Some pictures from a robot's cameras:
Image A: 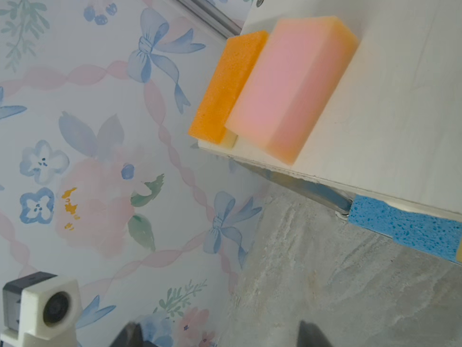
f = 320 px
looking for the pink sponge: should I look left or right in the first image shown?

Right.

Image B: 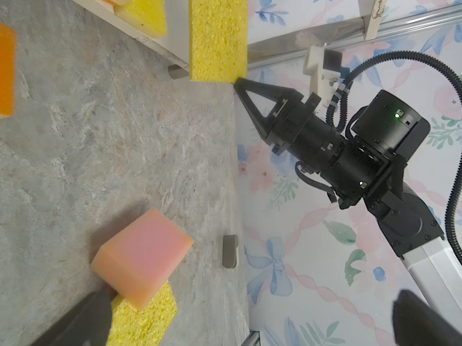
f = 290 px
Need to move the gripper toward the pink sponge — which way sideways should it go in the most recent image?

Left.

